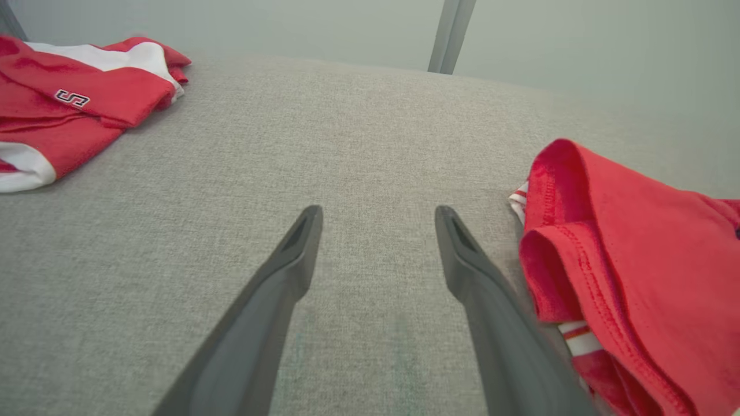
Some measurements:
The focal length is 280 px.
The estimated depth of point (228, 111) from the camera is 23.9 cm.
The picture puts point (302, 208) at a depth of 17.6 cm.
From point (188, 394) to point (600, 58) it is 97.8 cm.
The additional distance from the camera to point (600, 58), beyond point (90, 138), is 50.7 cm.
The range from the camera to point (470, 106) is 30.3 cm.
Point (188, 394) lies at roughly 5.1 cm from the camera.
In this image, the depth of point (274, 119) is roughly 23.6 cm.
